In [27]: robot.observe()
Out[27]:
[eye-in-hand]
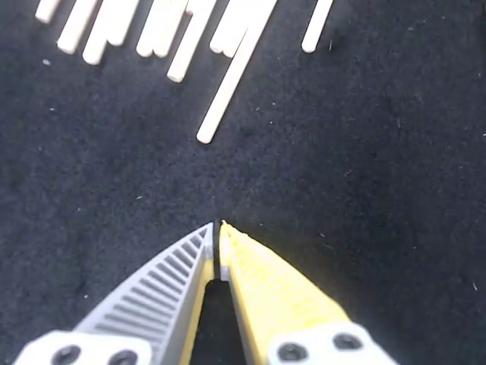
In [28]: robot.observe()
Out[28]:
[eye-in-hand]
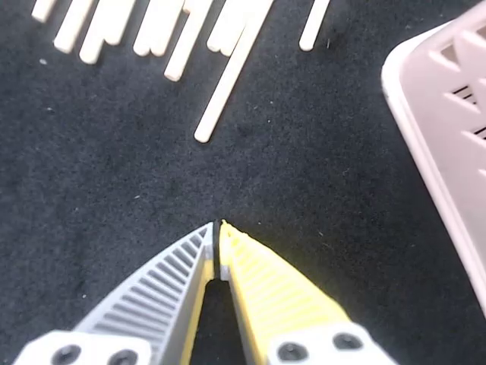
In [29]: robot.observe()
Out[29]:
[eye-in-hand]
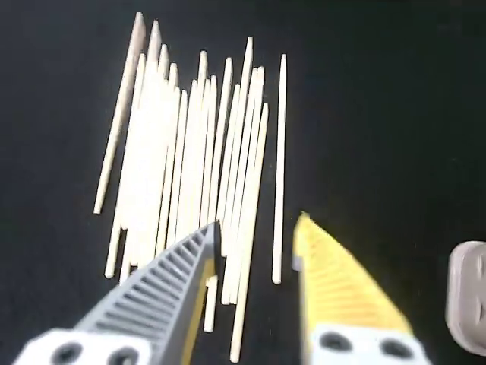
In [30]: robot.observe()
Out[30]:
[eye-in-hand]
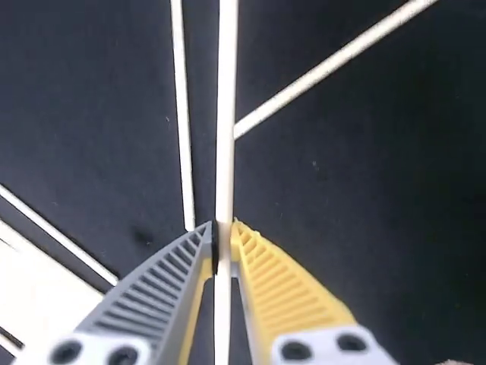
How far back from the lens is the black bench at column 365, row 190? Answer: 208 millimeters
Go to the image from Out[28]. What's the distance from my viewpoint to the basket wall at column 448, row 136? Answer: 147 millimeters
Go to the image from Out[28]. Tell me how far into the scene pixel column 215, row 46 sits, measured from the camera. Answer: 158 millimeters
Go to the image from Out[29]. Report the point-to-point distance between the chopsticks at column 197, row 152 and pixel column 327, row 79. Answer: 134 millimeters
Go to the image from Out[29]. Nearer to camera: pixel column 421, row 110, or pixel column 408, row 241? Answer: Pixel column 408, row 241
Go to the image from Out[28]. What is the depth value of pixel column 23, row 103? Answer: 146 millimeters
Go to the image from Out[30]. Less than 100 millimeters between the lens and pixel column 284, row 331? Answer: Yes
